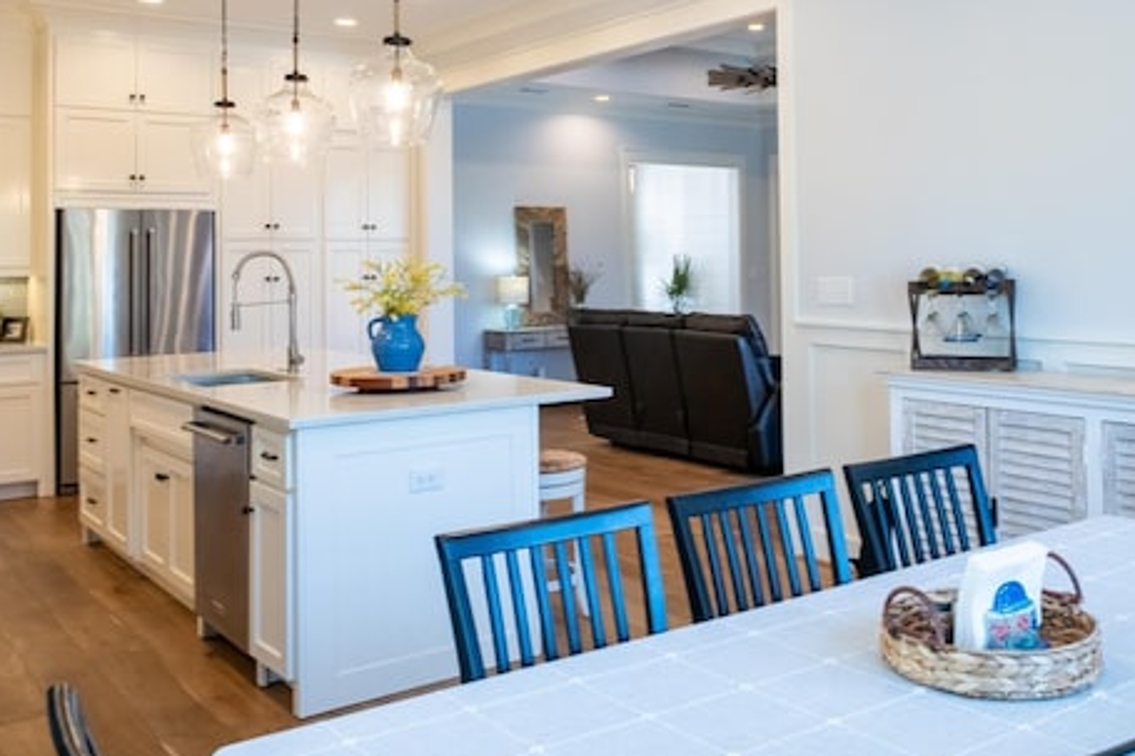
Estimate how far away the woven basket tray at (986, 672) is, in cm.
145.2
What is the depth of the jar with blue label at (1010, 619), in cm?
150.9
